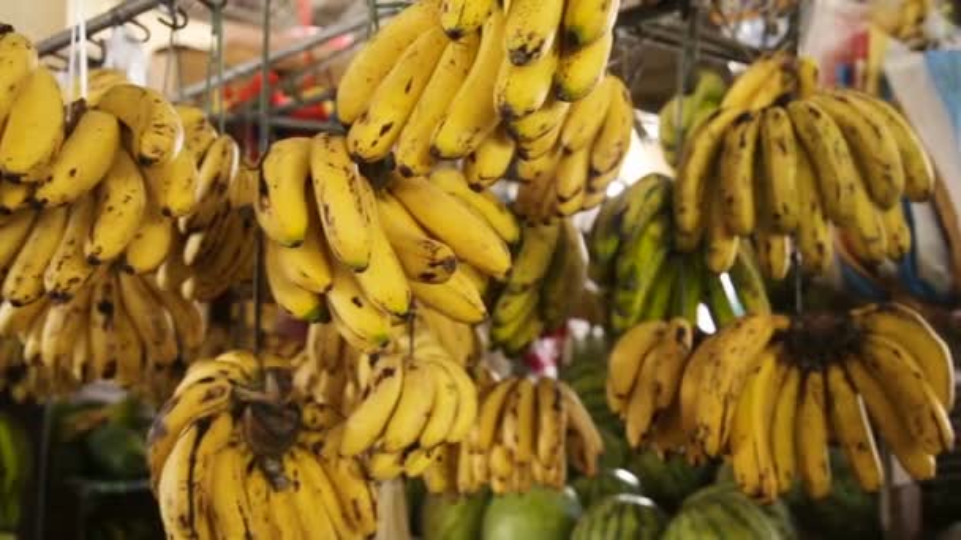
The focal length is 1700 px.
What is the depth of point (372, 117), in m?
1.668
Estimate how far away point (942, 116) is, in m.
2.241
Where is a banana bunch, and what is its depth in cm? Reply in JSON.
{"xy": [819, 398], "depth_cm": 195.0}
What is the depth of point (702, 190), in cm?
207.8
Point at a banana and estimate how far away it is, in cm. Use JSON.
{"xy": [473, 97], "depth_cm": 162.0}
